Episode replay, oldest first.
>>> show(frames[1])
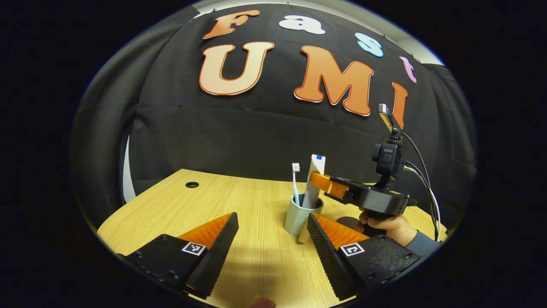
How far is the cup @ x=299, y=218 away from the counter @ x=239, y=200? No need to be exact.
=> 239 mm
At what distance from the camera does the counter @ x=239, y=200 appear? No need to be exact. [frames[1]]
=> 442 mm
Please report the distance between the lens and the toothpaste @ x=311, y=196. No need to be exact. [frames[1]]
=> 273 mm
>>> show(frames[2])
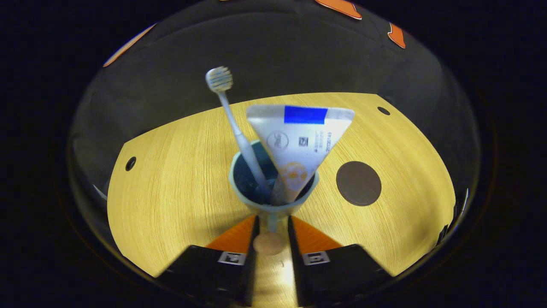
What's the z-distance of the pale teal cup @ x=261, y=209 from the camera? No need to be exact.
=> 109 mm
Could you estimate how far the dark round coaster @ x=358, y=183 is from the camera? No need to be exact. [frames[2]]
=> 209 mm
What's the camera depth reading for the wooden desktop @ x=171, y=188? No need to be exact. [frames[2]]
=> 219 mm
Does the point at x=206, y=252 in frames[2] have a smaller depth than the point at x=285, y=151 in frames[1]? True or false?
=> true
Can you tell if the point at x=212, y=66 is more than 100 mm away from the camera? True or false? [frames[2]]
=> true
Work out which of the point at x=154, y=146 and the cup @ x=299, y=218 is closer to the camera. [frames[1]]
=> the cup @ x=299, y=218
